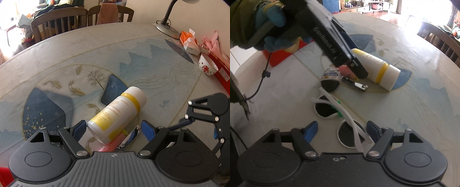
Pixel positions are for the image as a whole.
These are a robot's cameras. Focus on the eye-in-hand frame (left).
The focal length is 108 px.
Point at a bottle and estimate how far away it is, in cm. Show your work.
Pixel: (119, 115)
Edges: (109, 103), (127, 124)
Apparent size = sqrt((127 - 109)^2 + (124 - 103)^2) = 28 px
Actual size ≈ 4.3 cm
Depth = focal length * actual size / apparent size = 108 * 4.3 / 28 = 16.6 cm
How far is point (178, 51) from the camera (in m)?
0.410
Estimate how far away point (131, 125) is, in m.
0.194
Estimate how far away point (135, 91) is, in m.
0.181
